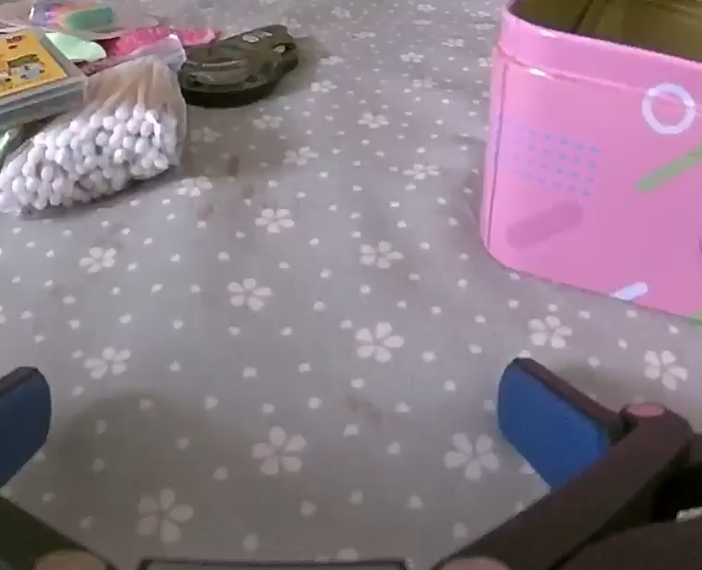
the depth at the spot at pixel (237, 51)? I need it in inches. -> It's roughly 11.4 in from the lens.
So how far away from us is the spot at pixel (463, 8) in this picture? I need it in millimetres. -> About 371 mm from the camera.
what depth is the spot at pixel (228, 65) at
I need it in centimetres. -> Depth: 27.9 cm.
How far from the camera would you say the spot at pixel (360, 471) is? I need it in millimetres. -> I'd say 140 mm.
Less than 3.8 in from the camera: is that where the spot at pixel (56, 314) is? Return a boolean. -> False
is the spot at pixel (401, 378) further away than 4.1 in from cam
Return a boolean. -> True
